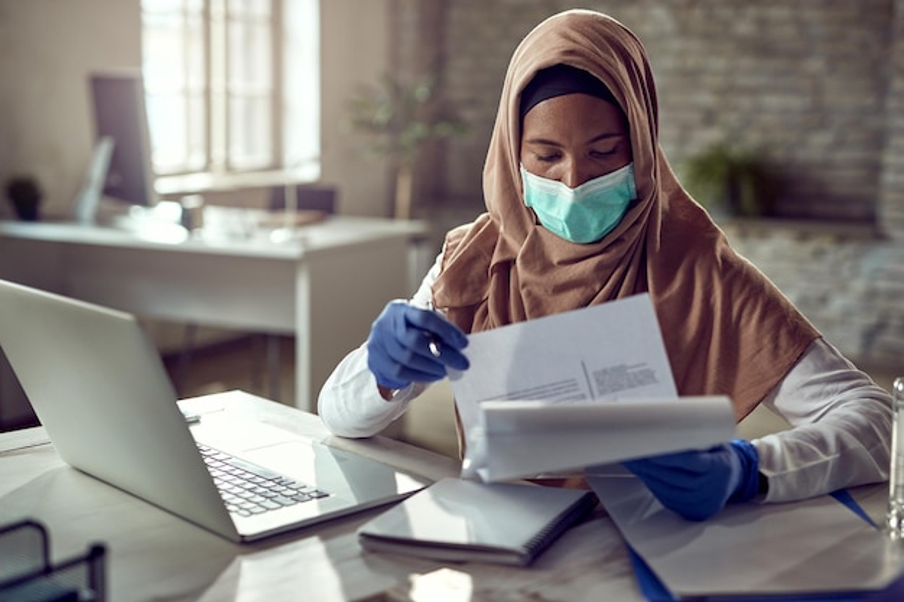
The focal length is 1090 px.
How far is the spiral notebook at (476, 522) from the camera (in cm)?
109.3
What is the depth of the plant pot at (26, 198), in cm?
408.2
